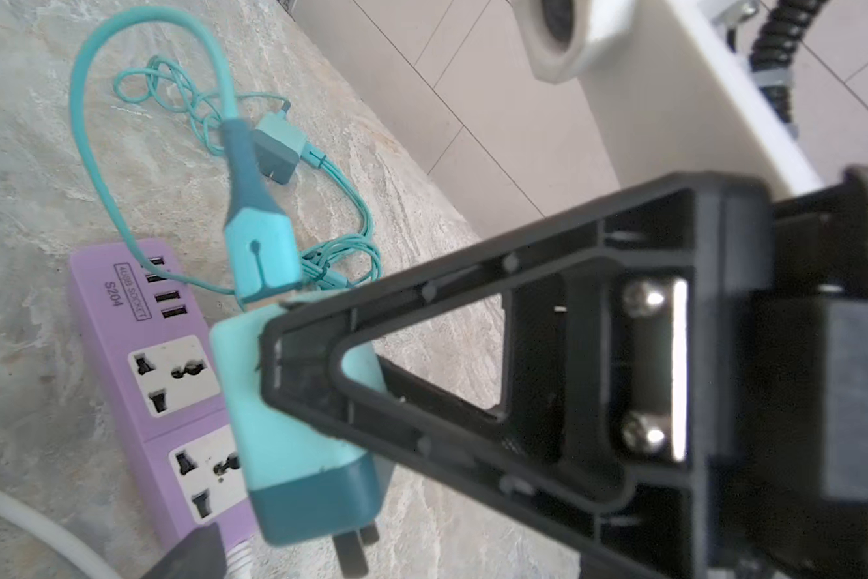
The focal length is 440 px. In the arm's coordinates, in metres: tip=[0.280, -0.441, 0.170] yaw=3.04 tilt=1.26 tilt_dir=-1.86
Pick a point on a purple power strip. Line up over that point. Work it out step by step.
Purple power strip: pixel (114, 341)
Spot straight below the gripper: (396, 549)
Error right in the image ≈ -0.084 m
Error up in the image ≈ 0.104 m
Image right, in the arm's axes = (cos(yaw), sin(yaw)) = (cos(3.04), sin(3.04)) = (-0.995, 0.101)
Image up, in the arm's axes = (-sin(yaw), cos(yaw)) = (-0.101, -0.995)
Move = error right × image right + error up × image up = -0.084 × (-0.995, 0.101) + 0.104 × (-0.101, -0.995) = (0.073, -0.112) m
Goal = tip + move = (0.280, -0.441) + (0.073, -0.112) = (0.353, -0.553) m
Distance to move = √(0.073² + (-0.112)²) = 0.134 m
Lined up already (within 0.02 m)? 0.134 ≥ 0.02, so no
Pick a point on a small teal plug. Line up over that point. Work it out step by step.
Small teal plug: pixel (280, 148)
Spot straight below the gripper: (396, 549)
Error right in the image ≈ -0.039 m
Error up in the image ≈ 0.307 m
Image right, in the arm's axes = (cos(yaw), sin(yaw)) = (cos(3.04), sin(3.04)) = (-0.995, 0.101)
Image up, in the arm's axes = (-sin(yaw), cos(yaw)) = (-0.101, -0.995)
Move = error right × image right + error up × image up = -0.039 × (-0.995, 0.101) + 0.307 × (-0.101, -0.995) = (0.008, -0.309) m
Goal = tip + move = (0.280, -0.441) + (0.008, -0.309) = (0.288, -0.750) m
Distance to move = √(0.008² + (-0.309)²) = 0.309 m
Lined up already (within 0.02 m)? 0.309 ≥ 0.02, so no
